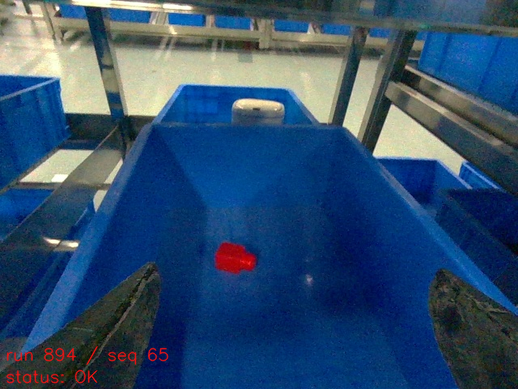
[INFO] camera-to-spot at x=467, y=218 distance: 734 mm
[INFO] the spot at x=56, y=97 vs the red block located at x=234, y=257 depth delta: 386 mm
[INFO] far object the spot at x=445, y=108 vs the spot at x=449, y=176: the spot at x=449, y=176
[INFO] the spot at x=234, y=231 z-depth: 586 mm
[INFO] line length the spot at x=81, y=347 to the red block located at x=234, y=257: 428 mm
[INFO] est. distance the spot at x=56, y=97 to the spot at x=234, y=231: 677 mm
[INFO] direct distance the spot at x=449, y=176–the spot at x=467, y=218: 560 mm
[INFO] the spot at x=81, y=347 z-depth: 65 mm
